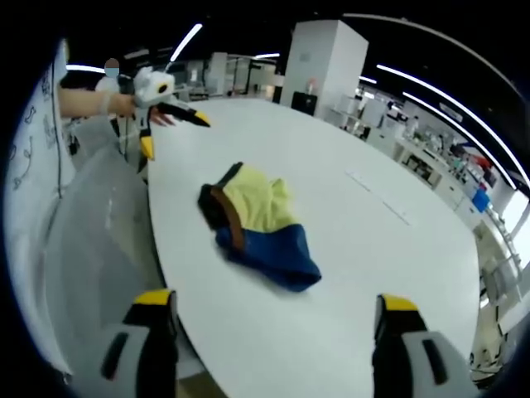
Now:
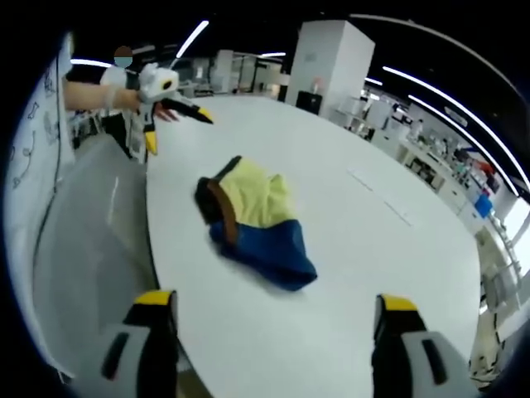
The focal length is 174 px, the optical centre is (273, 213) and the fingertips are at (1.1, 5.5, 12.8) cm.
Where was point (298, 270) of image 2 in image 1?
[303, 272]
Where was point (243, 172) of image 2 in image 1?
[245, 179]
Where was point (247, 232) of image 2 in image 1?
[253, 238]
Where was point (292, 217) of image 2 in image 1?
[296, 222]
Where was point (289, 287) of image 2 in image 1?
[294, 288]
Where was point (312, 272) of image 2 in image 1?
[316, 273]
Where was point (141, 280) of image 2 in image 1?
[145, 284]
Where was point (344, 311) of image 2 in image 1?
[346, 310]
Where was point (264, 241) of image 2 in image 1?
[270, 246]
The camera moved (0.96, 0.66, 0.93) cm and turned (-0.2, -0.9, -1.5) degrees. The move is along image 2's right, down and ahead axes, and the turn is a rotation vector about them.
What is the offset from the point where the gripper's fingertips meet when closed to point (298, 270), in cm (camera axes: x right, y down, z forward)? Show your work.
Match in image 1: (303, 272)
Lens distortion: small
Without the rotation = (303, 272) rotated by (0.2, 0.9, 1.5) degrees = (304, 272)
Parallax in x = 304 − 298 = 6 px, too small to triangulate
Depth ≈ 20.7 cm
Right of the camera ≈ 3.1 cm
Down from the camera ≈ 7.1 cm
Offset = (right, down, depth) − fingertips = (3.1, 7.1, 20.7) − (1.1, 5.5, 12.8) = (2.0, 1.6, 7.9) cm
If I closed now, would that point be between the fingertips? no
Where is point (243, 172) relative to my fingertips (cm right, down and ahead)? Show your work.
Match in image 1: (245, 179)
Lens distortion: small
Without the rotation = (245, 179) rotated by (0.2, 0.9, 1.5) degrees = (249, 178)
Parallax in x = 249 − 243 = 6 px, too small to triangulate
Depth ≈ 31.3 cm
Right of the camera ≈ -5.6 cm
Down from the camera ≈ -7.6 cm
Offset = (right, down, depth) − fingertips = (-5.6, -7.6, 31.3) − (1.1, 5.5, 12.8) = (-6.7, -13.1, 18.5) cm
If I closed now, would that point be between the fingertips? no
